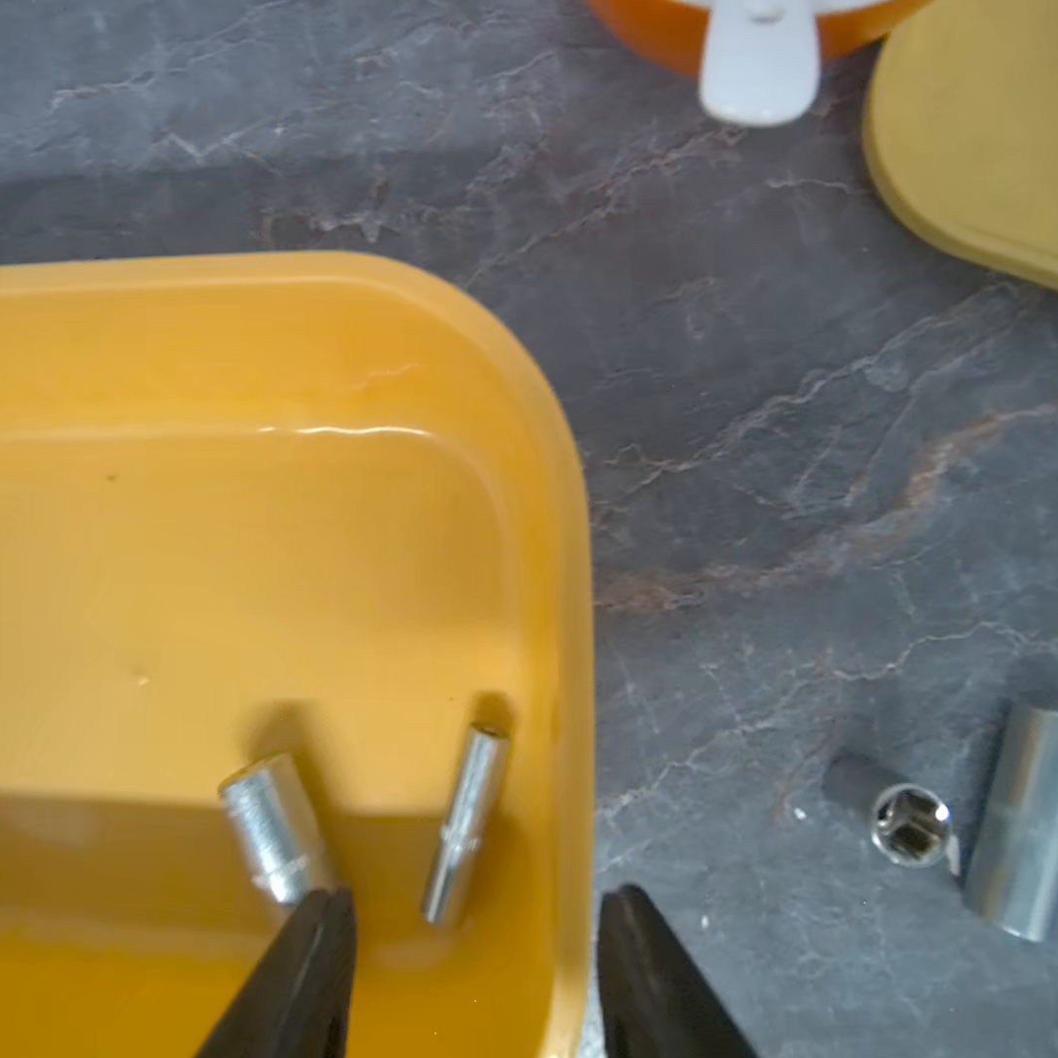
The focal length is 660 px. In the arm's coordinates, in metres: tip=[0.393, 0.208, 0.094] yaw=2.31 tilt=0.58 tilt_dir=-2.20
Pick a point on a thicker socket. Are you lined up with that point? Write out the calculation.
Thicker socket: pixel (275, 842)
Where the gripper would land: (515, 786)
Gap right in the picture: about -0.058 m
Gap up in the picture: about -0.010 m
Picture right, in the arm's axes = (cos(yaw), sin(yaw)) = (cos(2.31), sin(2.31)) = (-0.674, 0.739)
Picture up, in the arm's axes = (-sin(yaw), cos(yaw)) = (-0.739, -0.674)
Move = gap right * picture right + gap up * picture up = -0.058 * (-0.674, 0.739) + (-0.010) * (-0.739, -0.674) = (0.046, -0.036) m
Goal = tip + move = (0.393, 0.208) + (0.046, -0.036) = (0.439, 0.172) m
Distance to move = sqrt(0.046^2 + (-0.036)^2) = 0.058 m
Lined up (within 0.02 m)? 0.058 >= 0.02, so no
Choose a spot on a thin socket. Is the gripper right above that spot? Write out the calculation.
Thin socket: pixel (466, 826)
Where the gripper would land: (515, 786)
Gap right in the picture: about -0.012 m
Gap up in the picture: about -0.009 m
Picture right, in the arm's axes = (cos(yaw), sin(yaw)) = (cos(2.31), sin(2.31)) = (-0.674, 0.739)
Picture up, in the arm's axes = (-sin(yaw), cos(yaw)) = (-0.739, -0.674)
Move = gap right * picture right + gap up * picture up = -0.012 * (-0.674, 0.739) + (-0.009) * (-0.739, -0.674) = (0.015, -0.003) m
Goal = tip + move = (0.393, 0.208) + (0.015, -0.003) = (0.408, 0.205) m
Distance to move = sqrt(0.015^2 + (-0.003)^2) = 0.015 m
Lined up (within 0.02 m)? 0.015 < 0.02, so yes
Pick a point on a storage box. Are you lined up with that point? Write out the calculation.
Storage box: pixel (58, 570)
Where the gripper would land: (515, 786)
Gap right in the picture: about -0.132 m
Gap up in the picture: about 0.053 m
Picture right, in the arm's axes = (cos(yaw), sin(yaw)) = (cos(2.31), sin(2.31)) = (-0.674, 0.739)
Picture up, in the arm's axes = (-sin(yaw), cos(yaw)) = (-0.739, -0.674)
Move = gap right * picture right + gap up * picture up = -0.132 * (-0.674, 0.739) + 0.053 * (-0.739, -0.674) = (0.050, -0.133) m
Goal = tip + move = (0.393, 0.208) + (0.050, -0.133) = (0.443, 0.075) m
Distance to move = sqrt(0.050^2 + (-0.133)^2) = 0.142 m
Lined up (within 0.02 m)? 0.142 >= 0.02, so no
